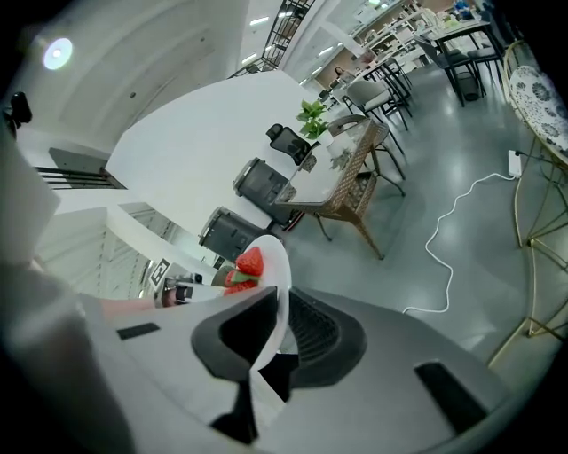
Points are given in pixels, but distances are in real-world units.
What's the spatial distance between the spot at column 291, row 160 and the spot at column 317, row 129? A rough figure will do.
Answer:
It comes to 165 cm.
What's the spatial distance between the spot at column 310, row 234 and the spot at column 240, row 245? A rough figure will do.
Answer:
It comes to 91 cm.
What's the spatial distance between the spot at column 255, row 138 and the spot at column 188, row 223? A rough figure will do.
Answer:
It comes to 191 cm.
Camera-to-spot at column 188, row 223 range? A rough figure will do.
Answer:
Somewhere near 212 cm.
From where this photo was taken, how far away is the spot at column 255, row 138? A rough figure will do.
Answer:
Roughly 206 cm.
